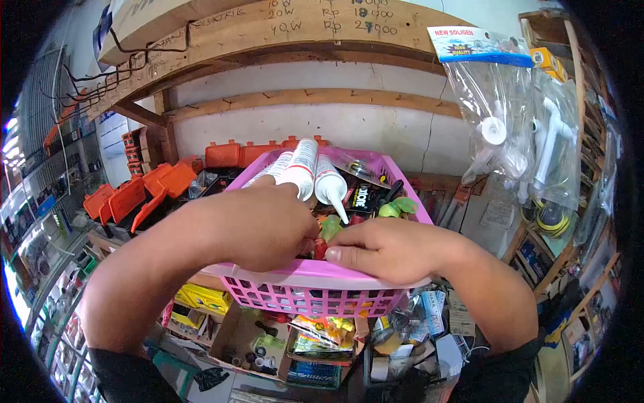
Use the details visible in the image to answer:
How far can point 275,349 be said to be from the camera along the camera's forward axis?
45.0cm

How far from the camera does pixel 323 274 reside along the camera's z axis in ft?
0.581

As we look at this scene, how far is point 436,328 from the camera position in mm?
467

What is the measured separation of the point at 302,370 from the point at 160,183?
0.735 m

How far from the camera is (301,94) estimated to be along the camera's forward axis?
0.518 m

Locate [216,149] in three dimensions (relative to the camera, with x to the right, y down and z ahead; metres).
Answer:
(-0.351, -0.198, 0.663)

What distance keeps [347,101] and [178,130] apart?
61.3 centimetres

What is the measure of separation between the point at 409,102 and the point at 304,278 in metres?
0.561

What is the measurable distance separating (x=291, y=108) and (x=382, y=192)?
386 millimetres

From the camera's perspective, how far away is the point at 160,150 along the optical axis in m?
0.617

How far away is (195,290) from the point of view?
1.533 feet

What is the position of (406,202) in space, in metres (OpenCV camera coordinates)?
(0.135, -0.004, 0.280)

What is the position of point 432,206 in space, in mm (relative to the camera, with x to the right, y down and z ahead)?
(419, 5, 646)

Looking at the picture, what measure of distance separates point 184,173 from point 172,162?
0.676 feet

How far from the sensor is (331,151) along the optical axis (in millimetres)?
518

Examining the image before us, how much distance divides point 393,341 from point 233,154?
80.6 centimetres

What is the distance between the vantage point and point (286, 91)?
1.684 ft

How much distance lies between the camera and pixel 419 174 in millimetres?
660
